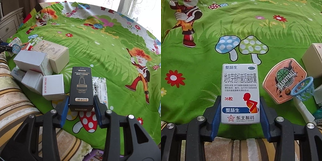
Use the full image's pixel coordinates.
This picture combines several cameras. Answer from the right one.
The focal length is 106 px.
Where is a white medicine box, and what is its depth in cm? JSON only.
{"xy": [240, 93], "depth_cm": 10.7}
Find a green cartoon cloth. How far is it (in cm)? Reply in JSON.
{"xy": [258, 29], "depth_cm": 22.8}
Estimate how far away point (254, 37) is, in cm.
21.5
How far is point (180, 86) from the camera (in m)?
0.150
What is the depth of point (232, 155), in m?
0.087
